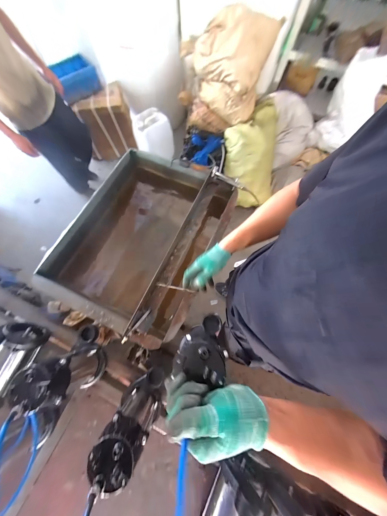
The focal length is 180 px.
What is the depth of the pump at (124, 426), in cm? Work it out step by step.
Opposite edges: (159, 369), (101, 497)
Physical span ≈ 34.8 cm
Span in pixels = sqrt((159 - 101)^2 + (497 - 369)^2) = 141 px
Depth = focal length * physical span / span in pixels = 180 * 34.8 / 141 = 44.4 cm
